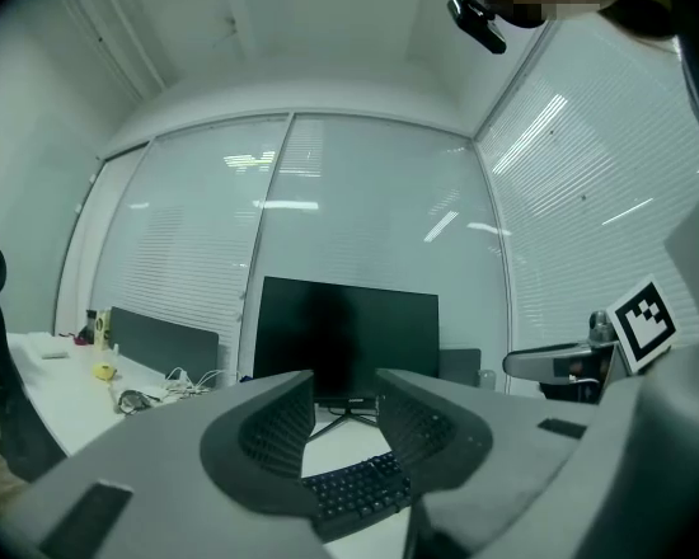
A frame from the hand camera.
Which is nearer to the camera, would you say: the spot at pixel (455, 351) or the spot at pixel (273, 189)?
The spot at pixel (455, 351).

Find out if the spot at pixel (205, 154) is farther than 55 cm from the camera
Yes.

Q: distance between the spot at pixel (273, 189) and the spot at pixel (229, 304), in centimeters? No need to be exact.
59 cm.

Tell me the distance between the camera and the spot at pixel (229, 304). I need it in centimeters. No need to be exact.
76 cm.

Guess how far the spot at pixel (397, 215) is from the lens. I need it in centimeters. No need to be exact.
89 cm.

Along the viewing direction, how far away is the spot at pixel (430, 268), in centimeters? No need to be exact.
84 cm.

